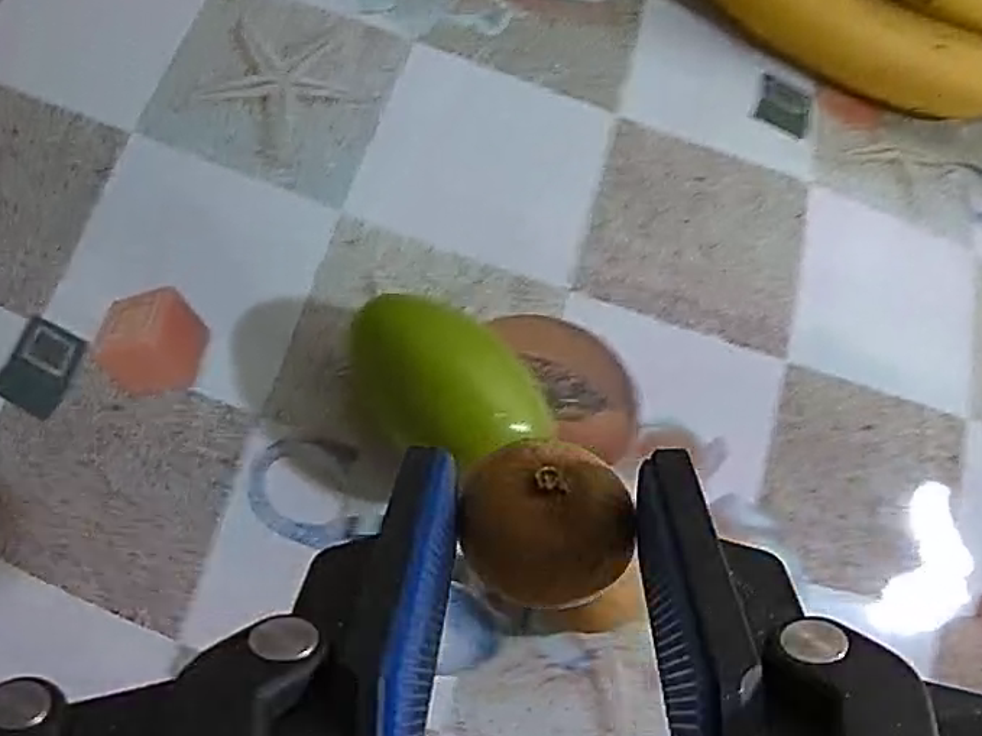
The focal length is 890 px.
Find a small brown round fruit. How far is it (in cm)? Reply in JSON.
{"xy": [540, 508], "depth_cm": 11.8}
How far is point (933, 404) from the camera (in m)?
0.25
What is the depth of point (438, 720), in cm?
19.0
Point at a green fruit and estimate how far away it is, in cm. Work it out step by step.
Location: (436, 378)
Edges: (348, 351), (551, 415)
Apparent size = sqrt((551 - 348)**2 + (415 - 351)**2) = 213 px
True size ~ 4.9 cm
Depth = focal length * true size / apparent size = 890 * 4.9 / 213 = 20.5 cm
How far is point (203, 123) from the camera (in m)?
0.24
